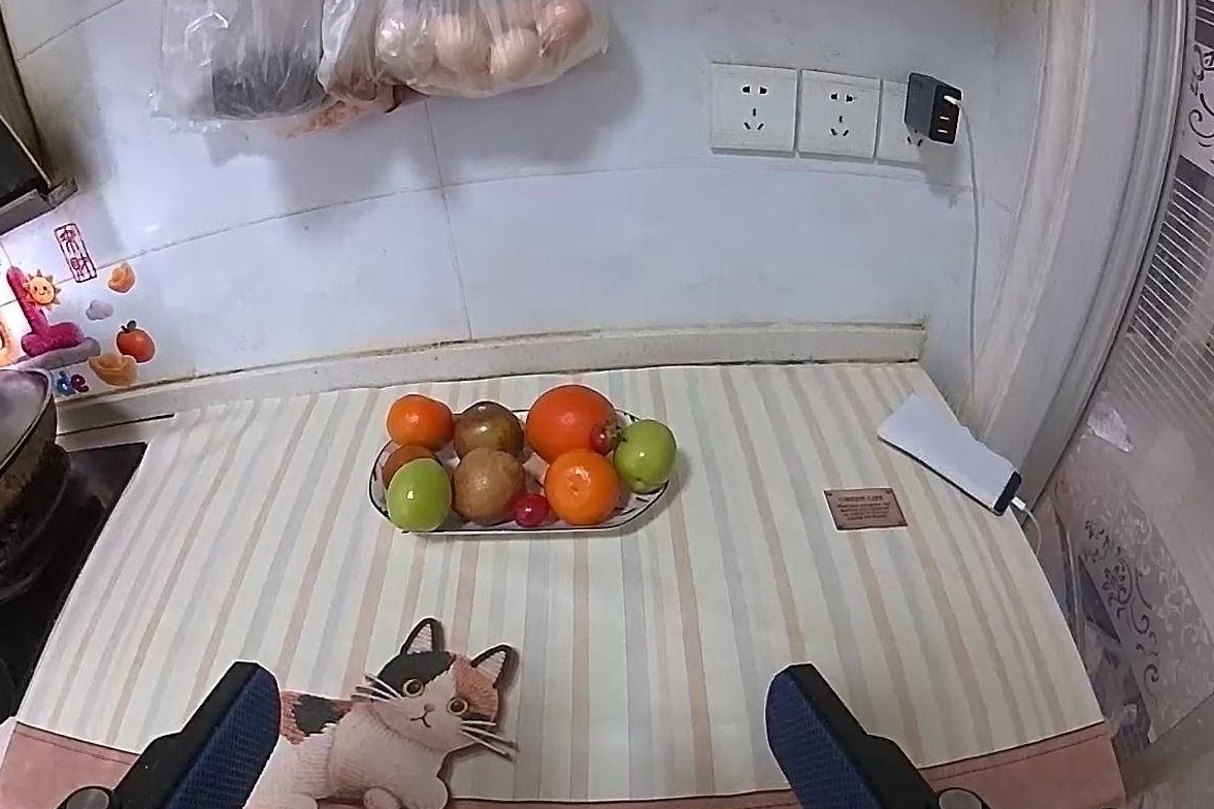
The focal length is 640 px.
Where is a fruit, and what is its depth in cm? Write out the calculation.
Position in the image: (585, 492)
Edges: (570, 451), (594, 525)
Span in the image = sqrt((594 - 570)**2 + (525 - 451)**2) = 78 px
Actual span ~ 6.4 cm
Depth = focal length * actual span / span in the image = 640 * 6.4 / 78 = 52.5 cm
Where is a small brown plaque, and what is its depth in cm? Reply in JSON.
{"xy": [872, 506], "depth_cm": 53.4}
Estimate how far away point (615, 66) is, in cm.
48.4
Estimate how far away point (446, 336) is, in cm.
71.9
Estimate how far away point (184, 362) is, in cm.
74.7
